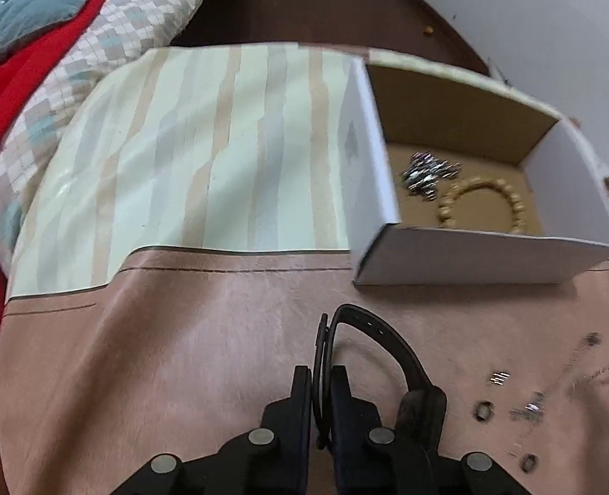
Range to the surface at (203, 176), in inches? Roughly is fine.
7
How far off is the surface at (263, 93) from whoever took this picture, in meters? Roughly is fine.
0.24
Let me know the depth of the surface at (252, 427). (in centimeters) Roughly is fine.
14
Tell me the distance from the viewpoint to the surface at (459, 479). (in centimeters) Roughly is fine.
5
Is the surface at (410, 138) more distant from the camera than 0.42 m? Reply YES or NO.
NO.
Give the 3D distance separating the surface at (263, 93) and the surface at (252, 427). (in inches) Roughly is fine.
9
